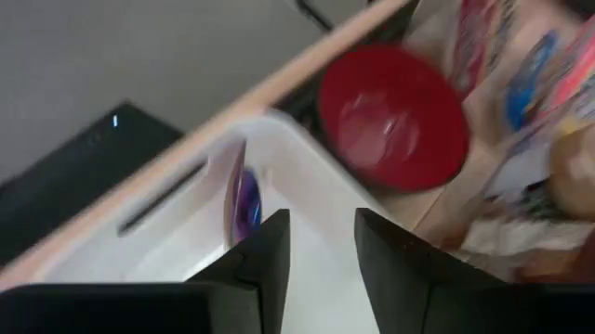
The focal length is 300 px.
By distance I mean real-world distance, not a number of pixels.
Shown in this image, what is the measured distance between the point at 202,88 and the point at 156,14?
407mm

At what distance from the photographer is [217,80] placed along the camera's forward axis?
1221mm

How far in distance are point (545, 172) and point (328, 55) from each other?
0.616 feet

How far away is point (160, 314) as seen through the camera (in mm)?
35

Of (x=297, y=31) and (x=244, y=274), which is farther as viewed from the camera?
(x=297, y=31)

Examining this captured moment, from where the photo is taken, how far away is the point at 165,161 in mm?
149

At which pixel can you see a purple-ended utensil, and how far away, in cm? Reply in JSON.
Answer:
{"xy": [244, 200], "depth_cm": 18.4}

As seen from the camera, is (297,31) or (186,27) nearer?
(186,27)

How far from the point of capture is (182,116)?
44.70 inches

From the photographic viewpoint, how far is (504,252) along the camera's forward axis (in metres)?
0.168

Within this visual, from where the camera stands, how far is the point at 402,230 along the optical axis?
84mm

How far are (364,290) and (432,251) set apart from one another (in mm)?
163

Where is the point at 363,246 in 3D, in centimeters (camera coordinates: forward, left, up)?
(9.6, -2.0, -2.4)

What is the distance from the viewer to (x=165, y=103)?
113.9 centimetres

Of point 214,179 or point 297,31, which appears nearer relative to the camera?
point 214,179

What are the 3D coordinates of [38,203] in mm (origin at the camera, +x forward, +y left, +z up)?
(502, 439, -57)

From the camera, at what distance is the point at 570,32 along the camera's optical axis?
40.2 cm

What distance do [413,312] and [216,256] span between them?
6.18 inches
